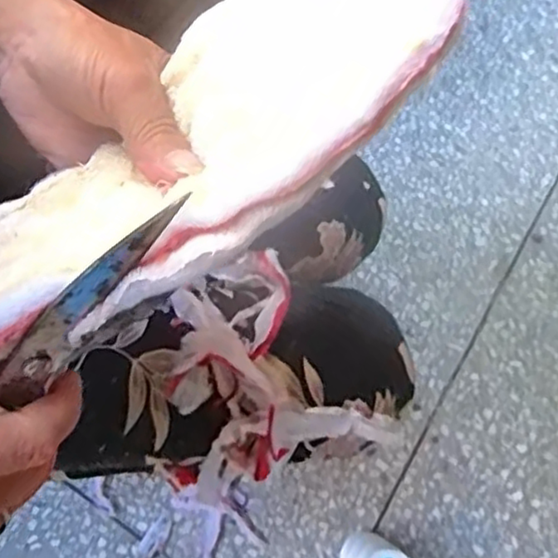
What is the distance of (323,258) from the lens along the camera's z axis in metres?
0.454

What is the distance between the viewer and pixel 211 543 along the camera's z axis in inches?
31.88

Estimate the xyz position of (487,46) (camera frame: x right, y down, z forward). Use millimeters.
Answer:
(305, -350, 1019)

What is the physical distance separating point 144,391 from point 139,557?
464 mm

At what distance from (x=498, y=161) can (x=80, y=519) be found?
72.4 centimetres

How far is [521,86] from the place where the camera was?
1.011m

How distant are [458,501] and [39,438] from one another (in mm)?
729

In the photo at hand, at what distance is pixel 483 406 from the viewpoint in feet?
2.985

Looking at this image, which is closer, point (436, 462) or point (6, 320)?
point (6, 320)

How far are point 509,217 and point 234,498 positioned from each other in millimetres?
523

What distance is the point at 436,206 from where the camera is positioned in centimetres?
96.0

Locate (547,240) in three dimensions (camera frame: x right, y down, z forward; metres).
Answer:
(0.352, -0.060, 0.975)

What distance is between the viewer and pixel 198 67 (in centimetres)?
26.0

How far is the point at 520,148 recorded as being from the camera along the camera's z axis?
3.261 feet

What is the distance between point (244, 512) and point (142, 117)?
0.651 m

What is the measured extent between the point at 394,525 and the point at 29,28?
74.8 centimetres

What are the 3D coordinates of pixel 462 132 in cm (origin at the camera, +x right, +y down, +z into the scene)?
(25.5, -21.5, 99.2)

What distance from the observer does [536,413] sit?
923mm

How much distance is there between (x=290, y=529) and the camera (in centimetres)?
83.5
